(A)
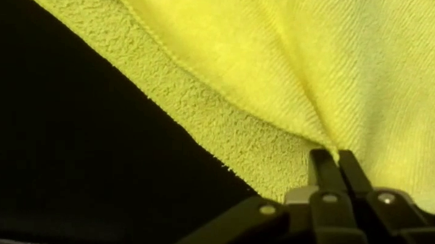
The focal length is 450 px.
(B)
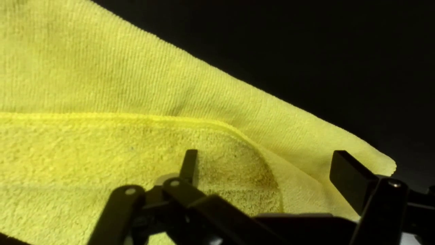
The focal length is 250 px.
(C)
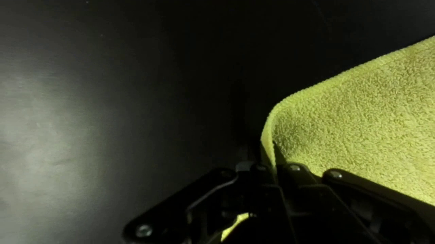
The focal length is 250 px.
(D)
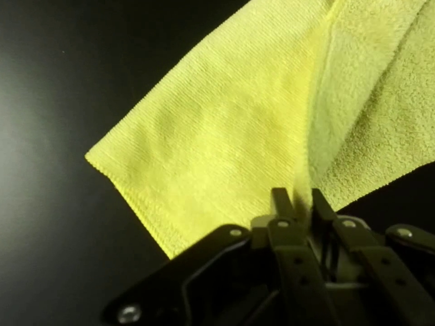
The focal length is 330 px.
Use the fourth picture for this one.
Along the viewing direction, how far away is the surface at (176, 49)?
8.9 in.
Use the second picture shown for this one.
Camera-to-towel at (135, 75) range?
5.6 in.
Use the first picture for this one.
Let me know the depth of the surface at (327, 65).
6.7 in.
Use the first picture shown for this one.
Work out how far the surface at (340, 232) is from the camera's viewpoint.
4.0 in.
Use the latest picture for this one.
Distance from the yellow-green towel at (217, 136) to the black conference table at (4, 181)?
6.1 in.
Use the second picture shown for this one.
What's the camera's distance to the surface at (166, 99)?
5.9 in.
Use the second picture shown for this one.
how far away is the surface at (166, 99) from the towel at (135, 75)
0.9 in.
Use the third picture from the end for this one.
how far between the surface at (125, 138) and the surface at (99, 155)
0.7 in.
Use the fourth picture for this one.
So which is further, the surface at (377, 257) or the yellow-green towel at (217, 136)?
The yellow-green towel at (217, 136).
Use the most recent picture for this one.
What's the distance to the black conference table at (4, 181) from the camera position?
9.6 in.
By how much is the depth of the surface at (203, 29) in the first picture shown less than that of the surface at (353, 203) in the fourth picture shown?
3.0 in.
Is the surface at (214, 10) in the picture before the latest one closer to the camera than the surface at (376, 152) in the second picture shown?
Yes.
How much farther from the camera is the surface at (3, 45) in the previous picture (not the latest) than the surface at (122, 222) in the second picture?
1.9 in.
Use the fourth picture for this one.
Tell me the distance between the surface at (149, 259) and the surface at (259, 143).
4.9 in.
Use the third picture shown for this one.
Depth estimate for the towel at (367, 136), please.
6.8 in.
